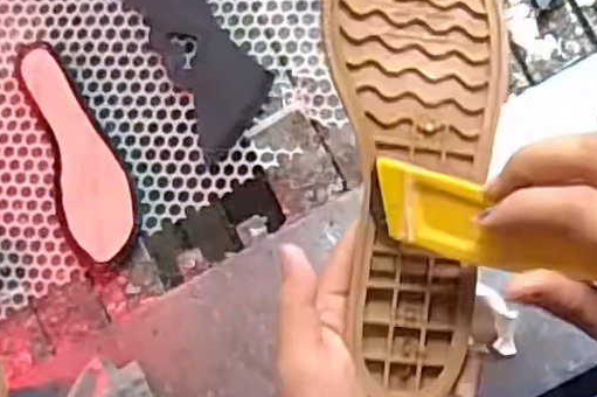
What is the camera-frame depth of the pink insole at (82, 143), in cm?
72.6
